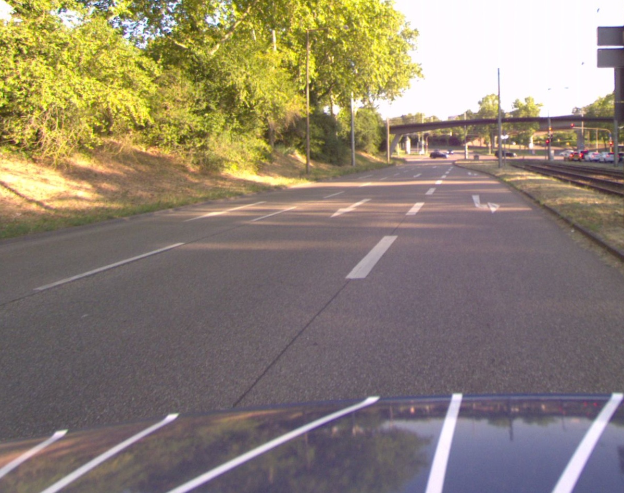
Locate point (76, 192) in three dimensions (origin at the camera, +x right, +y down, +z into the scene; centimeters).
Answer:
(-704, -192, 1794)

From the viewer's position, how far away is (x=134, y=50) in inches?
764

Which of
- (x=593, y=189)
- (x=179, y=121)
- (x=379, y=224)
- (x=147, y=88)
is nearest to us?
(x=379, y=224)

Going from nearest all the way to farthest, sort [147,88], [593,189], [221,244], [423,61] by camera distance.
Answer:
[221,244]
[593,189]
[147,88]
[423,61]

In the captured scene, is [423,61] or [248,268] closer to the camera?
[248,268]

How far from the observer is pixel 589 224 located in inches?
325

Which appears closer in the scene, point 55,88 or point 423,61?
point 55,88

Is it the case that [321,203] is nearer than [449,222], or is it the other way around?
[449,222]

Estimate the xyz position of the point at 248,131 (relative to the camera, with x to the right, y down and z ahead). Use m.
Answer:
(-3.39, -6.66, 28.87)

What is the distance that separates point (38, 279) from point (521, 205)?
35.3 ft

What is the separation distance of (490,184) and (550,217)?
11.7m

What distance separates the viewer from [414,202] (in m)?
15.6

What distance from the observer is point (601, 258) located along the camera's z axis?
6.20 meters

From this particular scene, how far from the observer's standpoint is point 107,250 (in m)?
10.7

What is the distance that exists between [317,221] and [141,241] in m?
3.76

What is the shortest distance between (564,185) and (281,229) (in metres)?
12.4

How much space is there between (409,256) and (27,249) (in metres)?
8.03

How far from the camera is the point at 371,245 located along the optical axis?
890 cm

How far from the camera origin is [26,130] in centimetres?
1894

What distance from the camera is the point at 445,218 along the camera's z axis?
11579 millimetres

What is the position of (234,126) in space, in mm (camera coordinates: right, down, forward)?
(-3975, -6583, 27521)

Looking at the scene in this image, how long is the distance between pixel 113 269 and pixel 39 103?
9.31 meters

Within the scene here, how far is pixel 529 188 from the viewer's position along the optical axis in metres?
16.0
